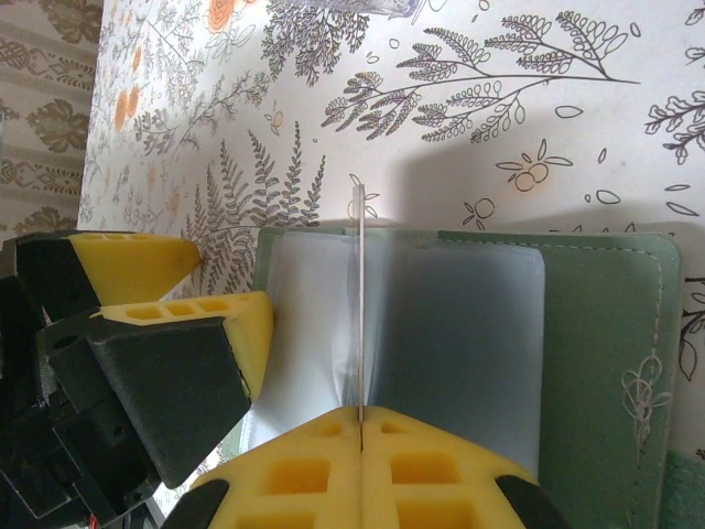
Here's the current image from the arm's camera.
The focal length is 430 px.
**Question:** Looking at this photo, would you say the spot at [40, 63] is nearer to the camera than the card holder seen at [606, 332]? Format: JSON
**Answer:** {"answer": false}

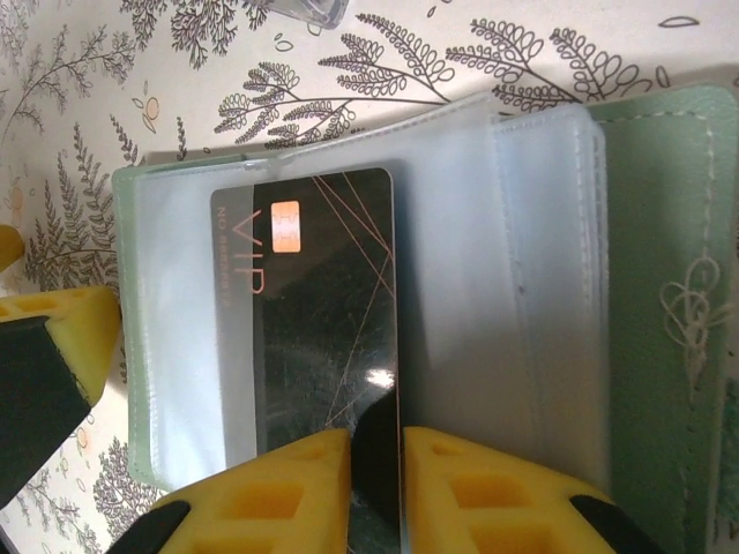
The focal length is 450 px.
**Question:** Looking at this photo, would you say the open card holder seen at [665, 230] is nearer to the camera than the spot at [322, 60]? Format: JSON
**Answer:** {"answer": true}

